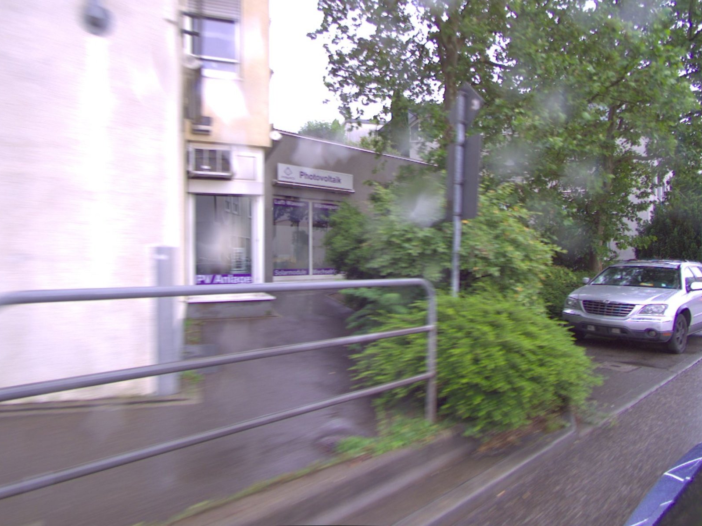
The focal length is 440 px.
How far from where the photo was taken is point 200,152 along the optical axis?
711 cm

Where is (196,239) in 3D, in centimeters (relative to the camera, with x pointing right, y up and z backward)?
(-274, 39, -756)

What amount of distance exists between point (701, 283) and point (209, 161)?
9419 millimetres

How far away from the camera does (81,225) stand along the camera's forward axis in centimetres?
350

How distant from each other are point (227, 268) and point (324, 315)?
1.96 metres

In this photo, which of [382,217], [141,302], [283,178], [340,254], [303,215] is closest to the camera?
[141,302]

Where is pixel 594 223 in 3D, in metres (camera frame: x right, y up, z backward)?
(7.58, 1.20, -14.00)

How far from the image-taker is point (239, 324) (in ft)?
24.1

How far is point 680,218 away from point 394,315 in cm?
1967

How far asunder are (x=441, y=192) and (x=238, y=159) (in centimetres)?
438

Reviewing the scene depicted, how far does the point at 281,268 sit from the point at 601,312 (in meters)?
8.60

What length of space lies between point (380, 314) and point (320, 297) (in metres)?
5.32

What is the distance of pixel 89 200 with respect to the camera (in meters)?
3.52

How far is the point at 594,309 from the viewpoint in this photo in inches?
337

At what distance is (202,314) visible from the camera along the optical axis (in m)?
7.46

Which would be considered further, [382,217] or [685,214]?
[685,214]

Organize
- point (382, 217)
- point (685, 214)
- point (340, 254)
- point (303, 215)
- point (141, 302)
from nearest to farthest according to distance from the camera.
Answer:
1. point (141, 302)
2. point (382, 217)
3. point (340, 254)
4. point (303, 215)
5. point (685, 214)

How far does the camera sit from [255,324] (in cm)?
714

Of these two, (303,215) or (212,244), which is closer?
(212,244)

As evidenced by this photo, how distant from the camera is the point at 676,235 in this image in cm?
1881

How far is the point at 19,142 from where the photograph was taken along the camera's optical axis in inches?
131

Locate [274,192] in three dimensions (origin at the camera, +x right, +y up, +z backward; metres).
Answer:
(-2.34, 2.07, -13.17)

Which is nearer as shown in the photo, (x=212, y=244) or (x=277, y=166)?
(x=212, y=244)
